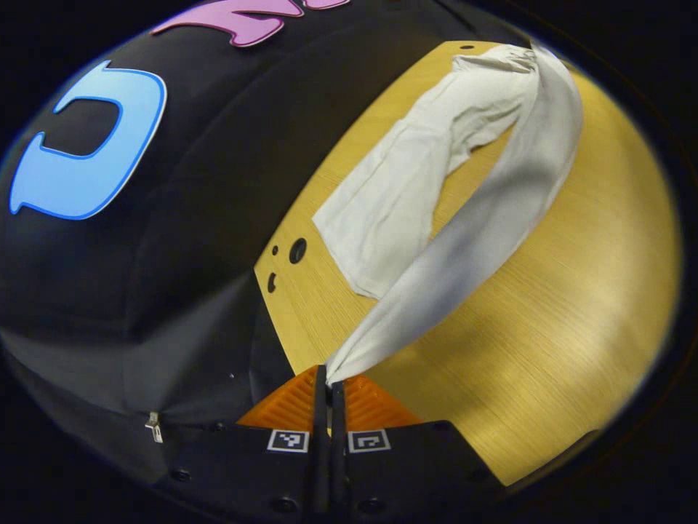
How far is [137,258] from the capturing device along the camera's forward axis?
1.006ft

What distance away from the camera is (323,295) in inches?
13.81

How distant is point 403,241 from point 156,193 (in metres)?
0.400

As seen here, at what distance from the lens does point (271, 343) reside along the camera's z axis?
579 millimetres

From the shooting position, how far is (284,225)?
19.93 inches

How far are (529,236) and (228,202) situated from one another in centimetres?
47.5

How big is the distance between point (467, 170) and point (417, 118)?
0.547 feet

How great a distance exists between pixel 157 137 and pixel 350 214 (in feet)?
1.160

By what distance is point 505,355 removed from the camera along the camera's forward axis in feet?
0.533

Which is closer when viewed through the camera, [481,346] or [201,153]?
[481,346]

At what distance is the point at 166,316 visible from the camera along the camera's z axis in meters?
0.406

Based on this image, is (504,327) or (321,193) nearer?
(504,327)

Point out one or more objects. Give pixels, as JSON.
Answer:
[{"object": "yellow wooden table", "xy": [556, 327]}]

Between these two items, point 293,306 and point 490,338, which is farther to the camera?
point 293,306

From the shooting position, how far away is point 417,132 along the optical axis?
0.308 meters

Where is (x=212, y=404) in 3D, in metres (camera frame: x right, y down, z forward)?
(-0.333, 0.406, 0.404)

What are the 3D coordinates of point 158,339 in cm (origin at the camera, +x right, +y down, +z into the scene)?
(-44.4, 20.7, 38.3)

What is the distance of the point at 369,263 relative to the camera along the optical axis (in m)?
0.305
